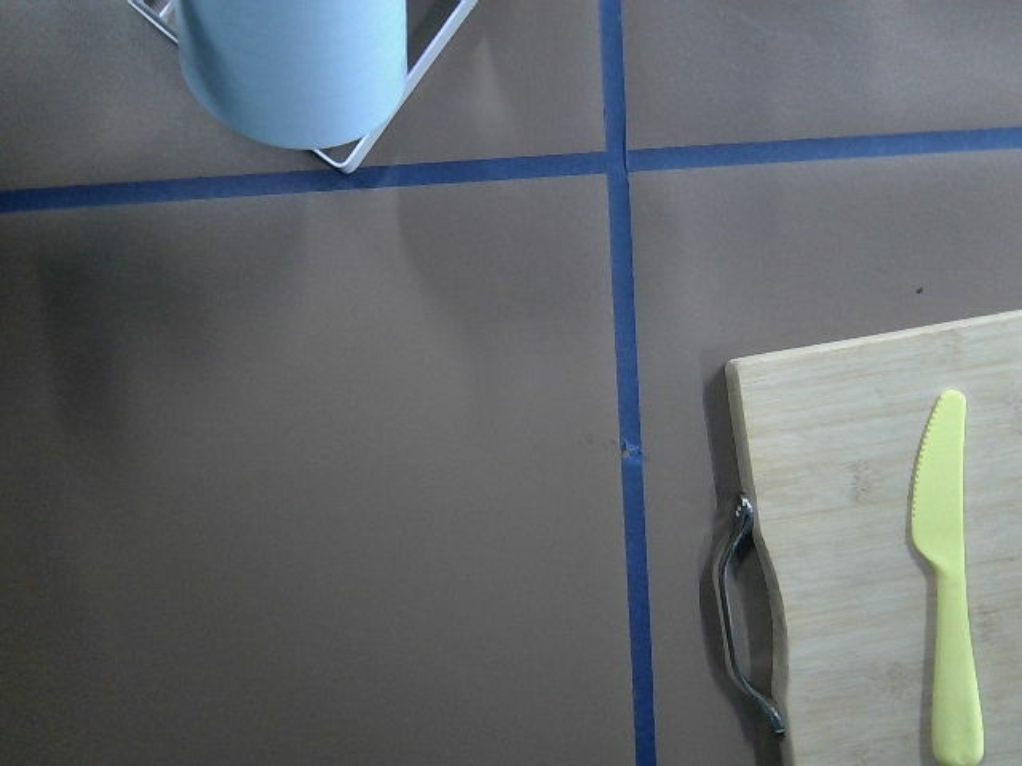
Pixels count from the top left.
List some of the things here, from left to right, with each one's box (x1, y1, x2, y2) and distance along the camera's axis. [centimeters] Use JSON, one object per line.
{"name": "light blue cup", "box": [177, 0, 407, 148], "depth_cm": 21.8}
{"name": "wooden cutting board", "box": [727, 311, 1022, 766], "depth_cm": 33.3}
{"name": "yellow-green plastic knife", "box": [910, 389, 984, 766], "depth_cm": 33.5}

